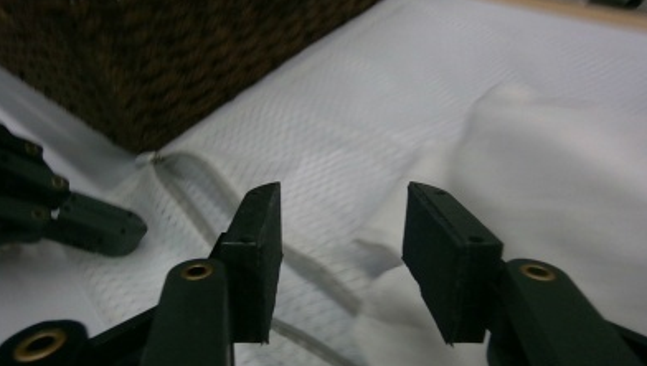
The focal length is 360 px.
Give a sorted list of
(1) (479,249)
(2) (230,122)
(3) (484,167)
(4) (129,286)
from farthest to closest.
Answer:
(2) (230,122)
(3) (484,167)
(4) (129,286)
(1) (479,249)

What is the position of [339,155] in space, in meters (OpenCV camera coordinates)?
(0.010, -0.018, 0.236)

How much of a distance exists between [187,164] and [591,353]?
22.8cm

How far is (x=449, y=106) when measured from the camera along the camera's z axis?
0.874ft

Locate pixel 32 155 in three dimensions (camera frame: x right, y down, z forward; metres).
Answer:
(-0.144, -0.013, 0.172)

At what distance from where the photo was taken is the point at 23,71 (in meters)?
0.282

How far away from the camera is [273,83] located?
0.295 metres

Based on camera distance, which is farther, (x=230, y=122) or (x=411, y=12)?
(x=411, y=12)

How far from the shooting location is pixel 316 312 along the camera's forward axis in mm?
166

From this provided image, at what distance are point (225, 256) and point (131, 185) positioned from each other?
181 mm

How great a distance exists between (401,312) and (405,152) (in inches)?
4.41

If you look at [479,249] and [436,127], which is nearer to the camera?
[479,249]

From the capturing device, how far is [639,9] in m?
1.525

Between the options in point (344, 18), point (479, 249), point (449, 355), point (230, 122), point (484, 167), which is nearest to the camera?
point (479, 249)

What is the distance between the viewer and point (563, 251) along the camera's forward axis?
18.5 cm

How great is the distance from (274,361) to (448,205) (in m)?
0.109

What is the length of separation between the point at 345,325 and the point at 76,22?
20.2cm

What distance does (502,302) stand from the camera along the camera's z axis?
0.067 m

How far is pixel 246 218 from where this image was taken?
0.269ft

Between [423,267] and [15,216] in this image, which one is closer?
[423,267]

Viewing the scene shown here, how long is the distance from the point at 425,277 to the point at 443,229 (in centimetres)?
1.5

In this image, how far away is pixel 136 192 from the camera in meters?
0.217

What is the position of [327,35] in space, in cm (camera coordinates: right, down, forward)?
(0.4, -14.1, 34.5)
